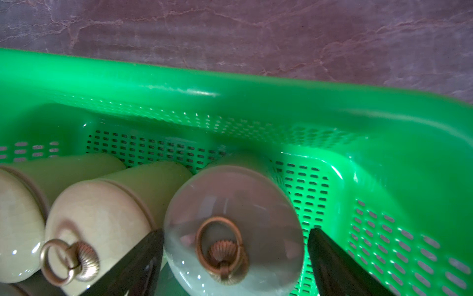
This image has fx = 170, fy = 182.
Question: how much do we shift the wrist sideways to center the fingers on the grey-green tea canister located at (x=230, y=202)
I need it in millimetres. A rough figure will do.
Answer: 2 mm left.

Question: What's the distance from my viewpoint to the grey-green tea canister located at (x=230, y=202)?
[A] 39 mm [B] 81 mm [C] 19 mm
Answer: [B]

